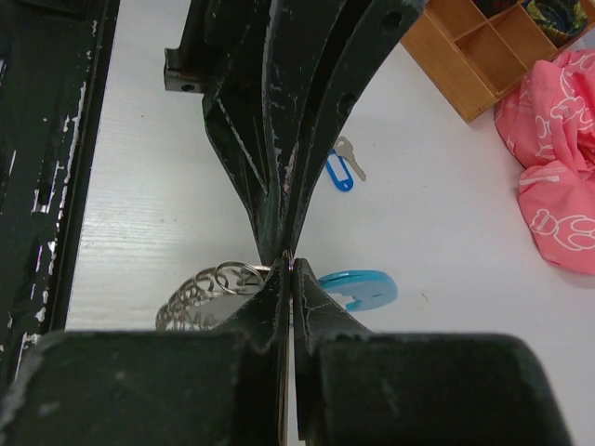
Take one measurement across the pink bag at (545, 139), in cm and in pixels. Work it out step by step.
True span ≈ 21.5 cm
Edge pixels: (545, 61), (545, 258)
Apparent span = 258 − 61 = 197 px
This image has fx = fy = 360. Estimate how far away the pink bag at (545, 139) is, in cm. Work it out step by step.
Distance = focal length × true span ÷ apparent span = 360 × 21.5 ÷ 197 = 39.3 cm
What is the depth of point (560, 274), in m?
0.420
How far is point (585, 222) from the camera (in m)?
0.382
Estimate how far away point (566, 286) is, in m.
0.417
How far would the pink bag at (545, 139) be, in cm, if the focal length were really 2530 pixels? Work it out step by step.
Distance = focal length × true span ÷ apparent span = 2530 × 21.5 ÷ 197 = 276.1 cm
